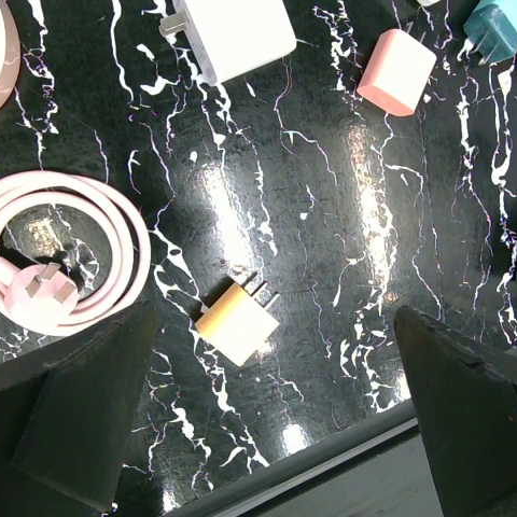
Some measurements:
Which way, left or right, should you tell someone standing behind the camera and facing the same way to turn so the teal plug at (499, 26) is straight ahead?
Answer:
right
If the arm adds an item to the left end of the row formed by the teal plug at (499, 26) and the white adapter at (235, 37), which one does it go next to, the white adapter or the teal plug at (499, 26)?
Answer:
the white adapter
